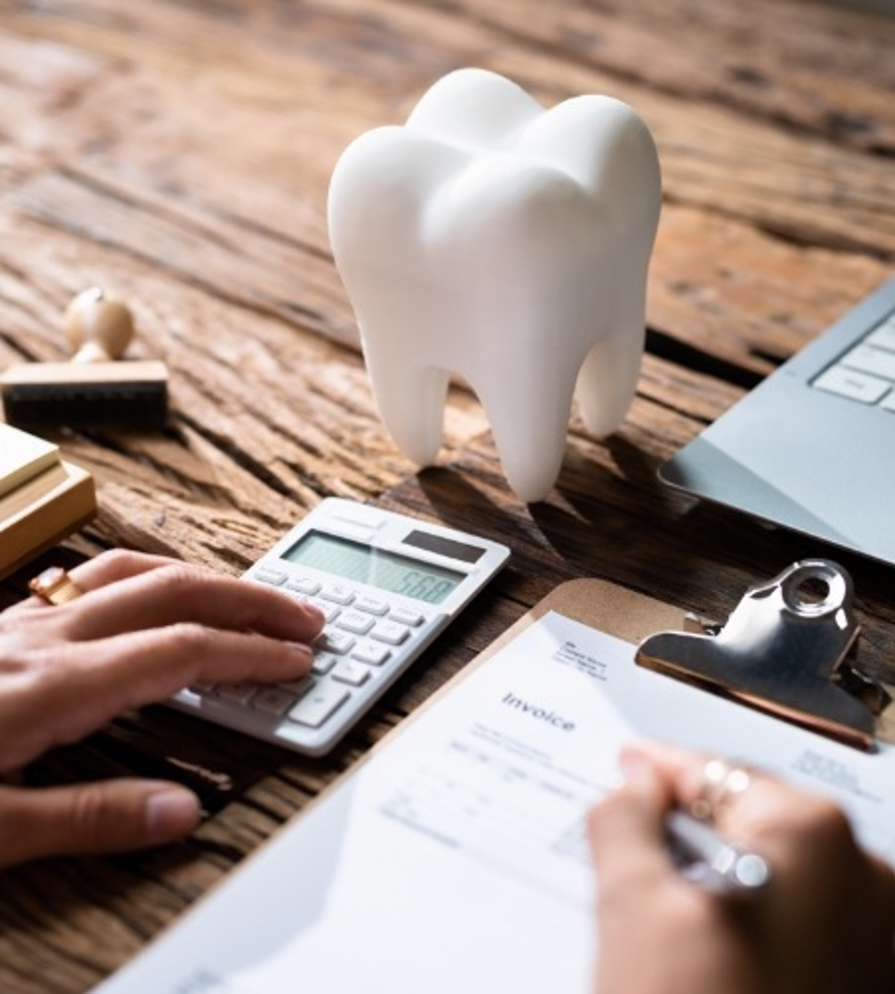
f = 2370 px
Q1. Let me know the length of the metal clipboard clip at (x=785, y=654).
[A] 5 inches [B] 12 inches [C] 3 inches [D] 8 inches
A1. C

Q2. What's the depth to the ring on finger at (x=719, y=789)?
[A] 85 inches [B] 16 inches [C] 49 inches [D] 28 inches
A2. D

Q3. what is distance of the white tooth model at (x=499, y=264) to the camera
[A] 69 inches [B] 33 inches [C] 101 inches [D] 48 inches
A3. B

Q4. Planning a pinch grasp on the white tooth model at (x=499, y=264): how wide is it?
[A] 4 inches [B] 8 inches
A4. A

